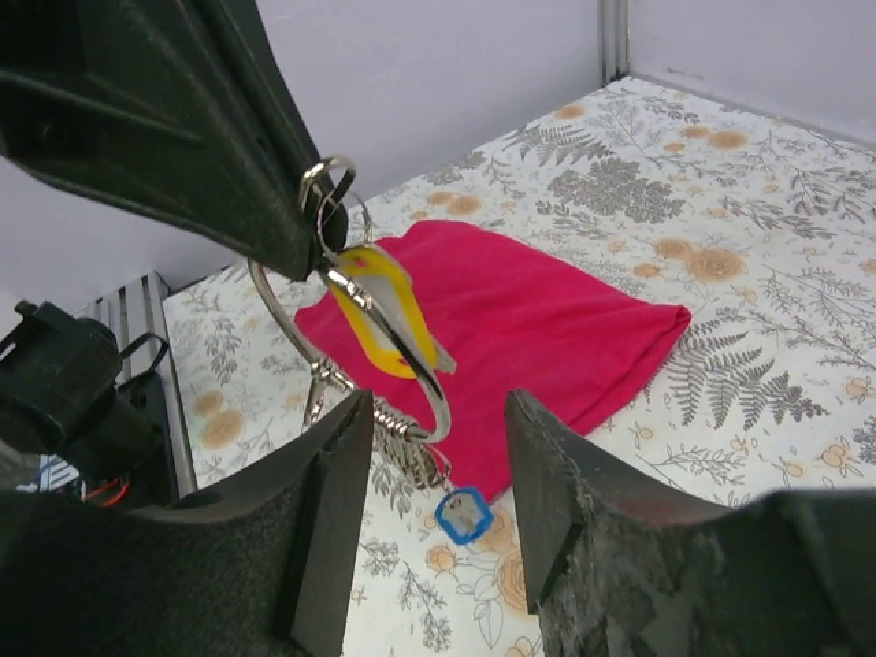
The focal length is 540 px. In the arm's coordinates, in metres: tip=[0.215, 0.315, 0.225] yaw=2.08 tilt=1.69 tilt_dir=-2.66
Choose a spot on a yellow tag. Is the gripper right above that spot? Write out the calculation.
Yellow tag: pixel (366, 263)
Where the gripper would land: (440, 401)
Offset right in the picture: about -0.008 m
Offset up in the picture: about 0.010 m
Picture right, in the arm's axes = (cos(yaw), sin(yaw)) = (cos(2.08), sin(2.08)) = (-0.487, 0.873)
Picture up, in the arm's axes = (-sin(yaw), cos(yaw)) = (-0.873, -0.487)
Move = offset right * picture right + offset up * picture up = -0.008 * (-0.487, 0.873) + 0.010 * (-0.873, -0.487) = (-0.005, -0.012) m
New position = tip + move = (0.215, 0.315) + (-0.005, -0.012) = (0.210, 0.303) m
Distance to move = sqrt((-0.005)^2 + (-0.012)^2) = 0.013 m
Lined up (within 0.02 m)? 0.013 < 0.02, so yes
